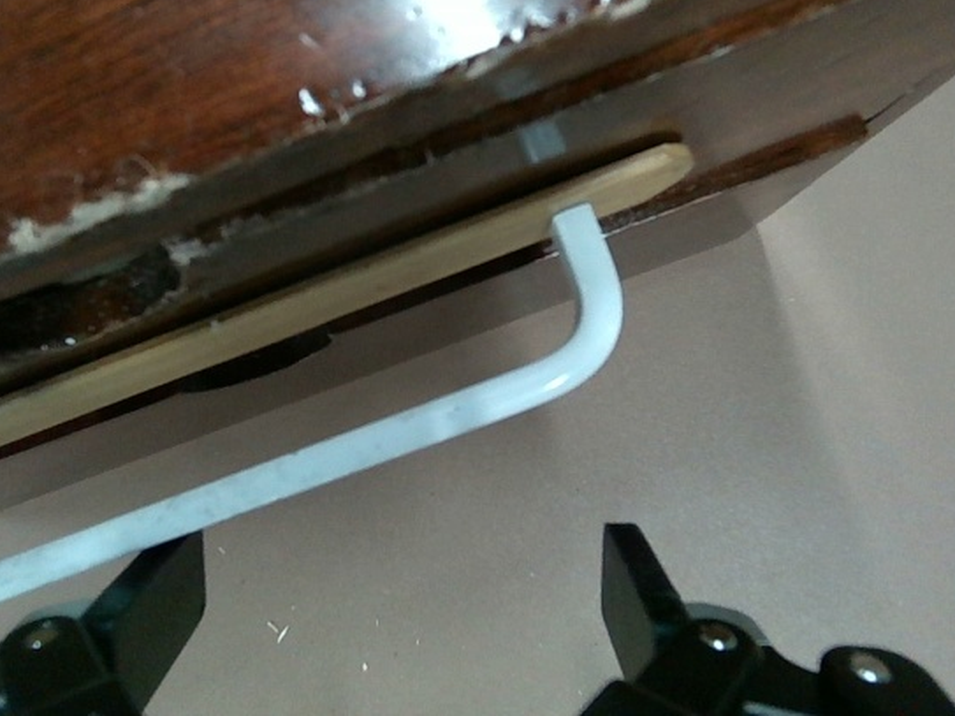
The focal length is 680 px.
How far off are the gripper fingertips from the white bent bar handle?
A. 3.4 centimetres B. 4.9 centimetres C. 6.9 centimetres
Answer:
C
